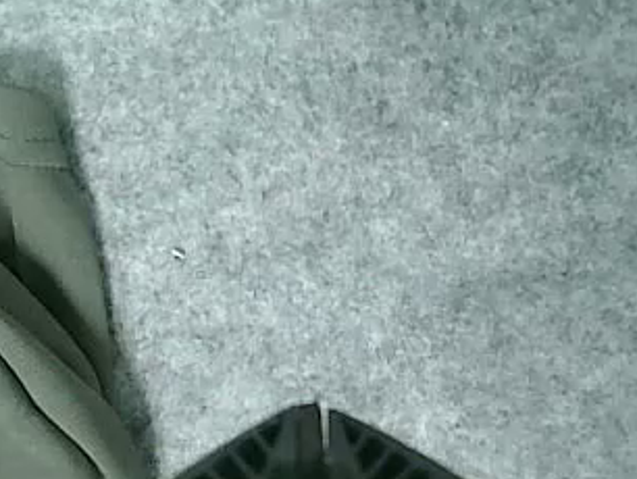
The depth of pixel 32,44 is 24.5 cm.
The estimated distance from pixel 32,44 to pixel 136,207 is 4.8 cm.
Measured from the camera, pixel 346,261 is 24.4 cm away.
The distance from the camera to pixel 504,350 comes out to 24.4 cm.
Pixel 606,96 lies at roughly 23.2 cm from the camera.
The distance from the camera to pixel 136,207 is 24.8 cm.
